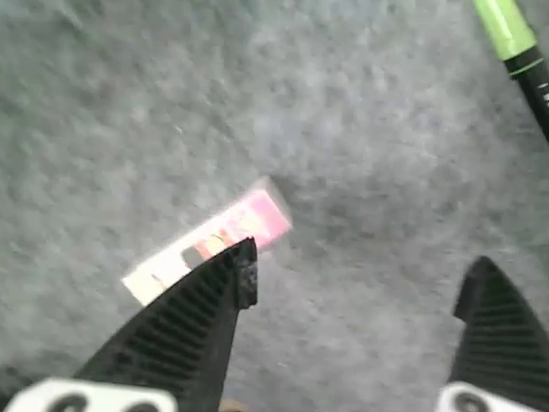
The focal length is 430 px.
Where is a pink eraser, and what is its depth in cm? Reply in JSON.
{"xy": [213, 241], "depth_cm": 14.6}
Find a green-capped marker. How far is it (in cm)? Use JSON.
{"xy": [535, 80], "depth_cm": 13.0}
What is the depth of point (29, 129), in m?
0.14
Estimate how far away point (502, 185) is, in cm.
15.1
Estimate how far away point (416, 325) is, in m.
0.17
